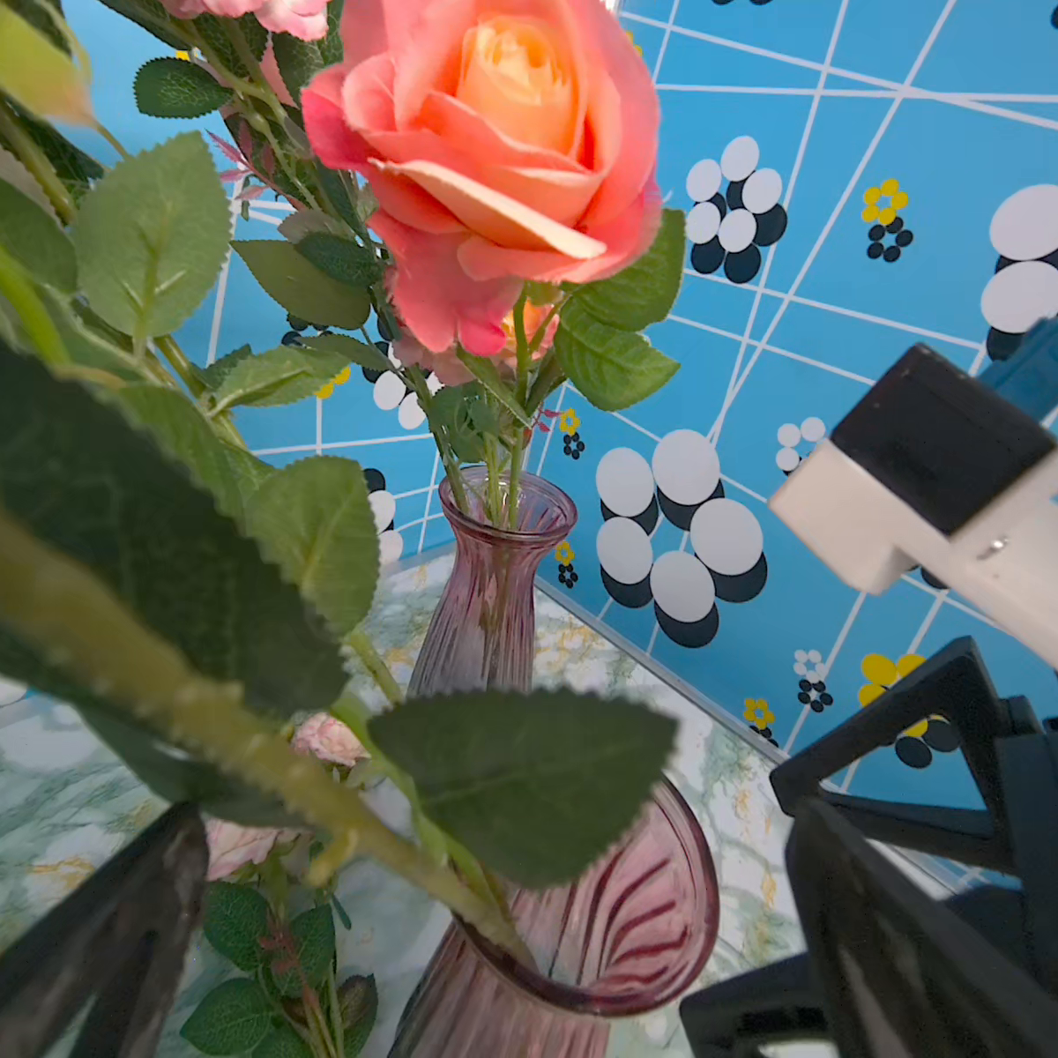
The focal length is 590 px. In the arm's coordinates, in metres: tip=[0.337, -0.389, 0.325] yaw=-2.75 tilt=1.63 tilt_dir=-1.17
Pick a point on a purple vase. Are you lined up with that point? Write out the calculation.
Purple vase: at (477, 648)
Where the gripper would land if lowered straight down: (485, 832)
Gap right in the picture ≈ 0.030 m
Gap up in the picture ≈ 0.295 m
Picture right, in the arm's axes = (cos(yaw), sin(yaw)) = (cos(-2.75), sin(-2.75)) = (-0.924, -0.382)
Picture up, in the arm's axes = (-sin(yaw), cos(yaw)) = (0.382, -0.924)
Move = gap right × picture right + gap up × picture up = 0.030 × (-0.924, -0.382) + 0.295 × (0.382, -0.924) = (0.085, -0.284) m
Goal = tip + move = (0.337, -0.389) + (0.085, -0.284) = (0.422, -0.673) m
Distance to move = √(0.085² + (-0.284)²) = 0.296 m
Lined up (within 0.02 m)? 0.296 ≥ 0.02, so no
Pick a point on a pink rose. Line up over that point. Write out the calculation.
Pink rose: at (488, 104)
Where the gripper would land if lowered straight down: (485, 832)
Gap right in the picture ≈ -0.019 m
Gap up in the picture ≈ 0.070 m
Picture right, in the arm's axes = (cos(yaw), sin(yaw)) = (cos(-2.75), sin(-2.75)) = (-0.924, -0.382)
Picture up, in the arm's axes = (-sin(yaw), cos(yaw)) = (0.382, -0.924)
Move = gap right × picture right + gap up × picture up = -0.019 × (-0.924, -0.382) + 0.070 × (0.382, -0.924) = (0.044, -0.057) m
Goal = tip + move = (0.337, -0.389) + (0.044, -0.057) = (0.381, -0.446) m
Distance to move = √(0.044² + (-0.057)²) = 0.072 m
Lined up already (within 0.02 m)? 0.072 ≥ 0.02, so no
